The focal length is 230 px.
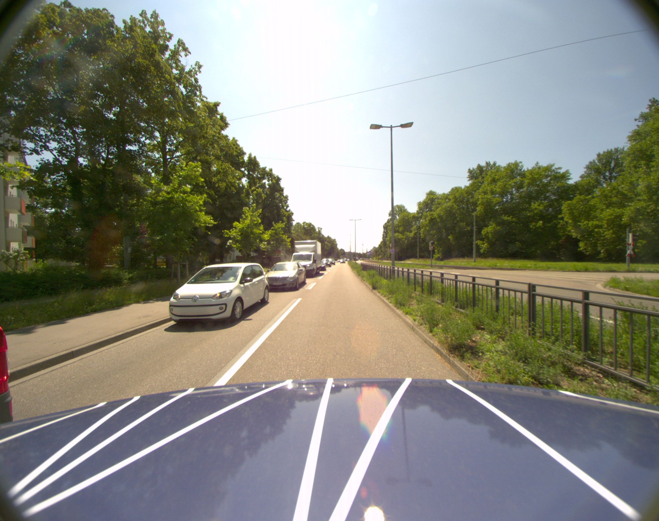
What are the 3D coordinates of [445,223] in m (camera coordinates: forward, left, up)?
(72.71, -36.01, 12.27)

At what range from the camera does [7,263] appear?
1917 centimetres

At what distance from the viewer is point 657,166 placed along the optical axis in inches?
1242

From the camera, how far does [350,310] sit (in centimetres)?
736

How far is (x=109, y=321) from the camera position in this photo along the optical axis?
20.3ft

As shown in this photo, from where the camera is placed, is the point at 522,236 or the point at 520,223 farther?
the point at 520,223

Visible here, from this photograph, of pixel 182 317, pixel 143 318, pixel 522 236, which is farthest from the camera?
pixel 522 236

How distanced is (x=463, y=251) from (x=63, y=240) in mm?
86932

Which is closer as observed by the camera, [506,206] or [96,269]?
[96,269]

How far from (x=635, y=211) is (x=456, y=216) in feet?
113

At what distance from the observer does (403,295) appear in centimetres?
736

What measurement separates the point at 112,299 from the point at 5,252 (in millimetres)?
20809

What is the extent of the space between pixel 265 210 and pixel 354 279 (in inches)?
974

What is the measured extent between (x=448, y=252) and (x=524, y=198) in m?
20.2

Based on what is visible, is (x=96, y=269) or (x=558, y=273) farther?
(x=558, y=273)

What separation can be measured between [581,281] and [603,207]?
3867 centimetres

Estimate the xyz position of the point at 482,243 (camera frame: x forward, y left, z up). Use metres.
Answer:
(55.04, -36.21, 4.76)

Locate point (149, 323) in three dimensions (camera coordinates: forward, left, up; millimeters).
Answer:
(6018, 4708, -1559)

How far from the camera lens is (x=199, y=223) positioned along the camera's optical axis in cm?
1091

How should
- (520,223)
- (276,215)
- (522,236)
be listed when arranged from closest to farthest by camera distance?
(276,215)
(522,236)
(520,223)

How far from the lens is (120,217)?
36.8ft

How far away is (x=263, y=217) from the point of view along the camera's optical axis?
3974cm

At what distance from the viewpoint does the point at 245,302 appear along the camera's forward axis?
6398 millimetres
